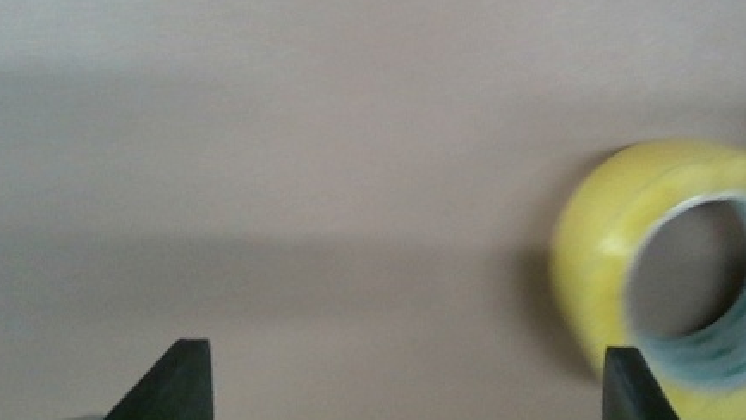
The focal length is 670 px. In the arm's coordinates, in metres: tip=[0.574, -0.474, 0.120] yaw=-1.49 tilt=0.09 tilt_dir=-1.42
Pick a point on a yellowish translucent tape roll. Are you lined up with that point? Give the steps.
Yellowish translucent tape roll: pixel (741, 370)
Going straight down, the gripper lands at: (401, 250)
Offset right in the image ≈ 0.131 m
Offset up in the image ≈ -0.042 m
Image right, in the arm's axes = (cos(yaw), sin(yaw)) = (cos(-1.49), sin(-1.49)) = (0.081, -0.997)
Image up, in the arm's axes = (-sin(yaw), cos(yaw)) = (0.997, 0.081)
Move = offset right × image right + offset up × image up = 0.131 × (0.081, -0.997) + (-0.042) × (0.997, 0.081) = (-0.031, -0.134) m
New position = tip + move = (0.574, -0.474) + (-0.031, -0.134) = (0.543, -0.608) m
Length of the move = √((-0.031)² + (-0.134)²) = 0.138 m
Lined up (within 0.02 m)? 0.138 ≥ 0.02, so no
